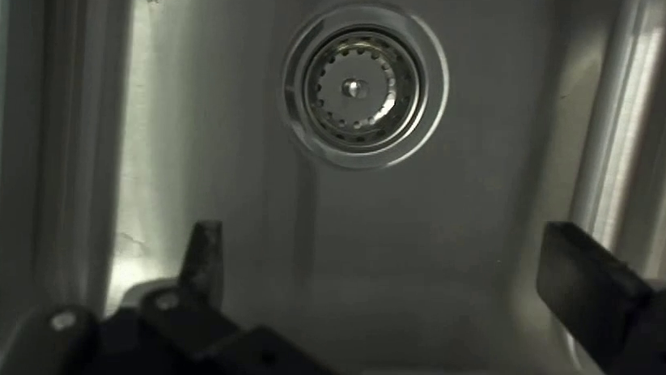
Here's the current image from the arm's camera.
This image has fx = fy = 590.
- How far away from the viewer does pixel (337, 159) sit? I need it in cm. Answer in JSON.
- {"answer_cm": 43.0}
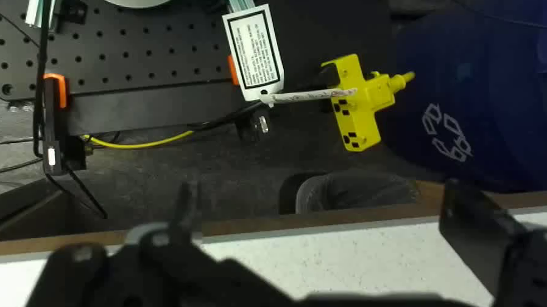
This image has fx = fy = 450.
- How far away from the viewer does pixel (398, 1) sit? I need it in cm. Answer in JSON.
- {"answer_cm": 140.7}
